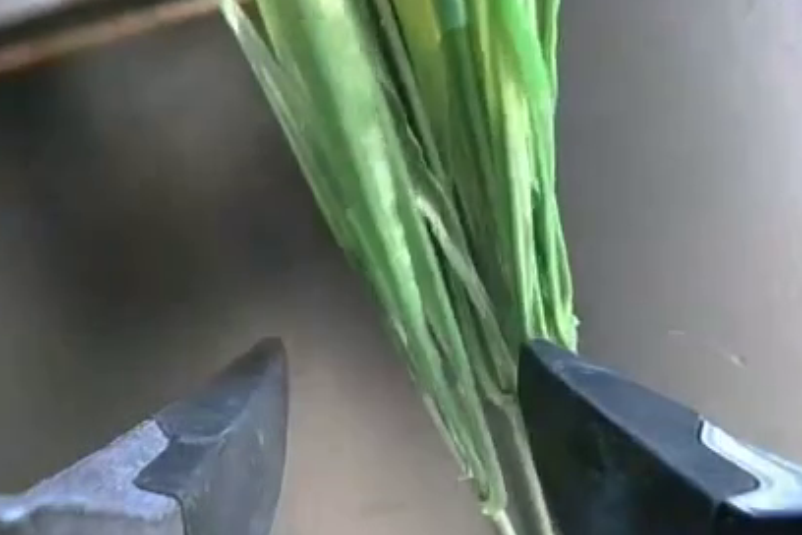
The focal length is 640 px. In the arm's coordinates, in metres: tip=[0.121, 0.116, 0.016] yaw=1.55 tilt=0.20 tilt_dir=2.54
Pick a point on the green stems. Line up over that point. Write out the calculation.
Green stems: pixel (504, 366)
Going straight down, the gripper lands at: (407, 362)
Offset right in the image ≈ 0.018 m
Offset up in the image ≈ -0.003 m
Image right, in the arm's axes = (cos(yaw), sin(yaw)) = (cos(1.55), sin(1.55)) = (0.021, 1.000)
Image up, in the arm's axes = (-sin(yaw), cos(yaw)) = (-1.000, 0.021)
Move = offset right × image right + offset up × image up = 0.018 × (0.021, 1.000) + (-0.003) × (-1.000, 0.021) = (0.003, 0.018) m
Target = tip + move = (0.121, 0.116) + (0.003, 0.018) = (0.124, 0.134) m
Length of the move = √(0.003² + 0.018²) = 0.018 m
Lined up already (within 0.02 m)? 0.018 < 0.02, so yes
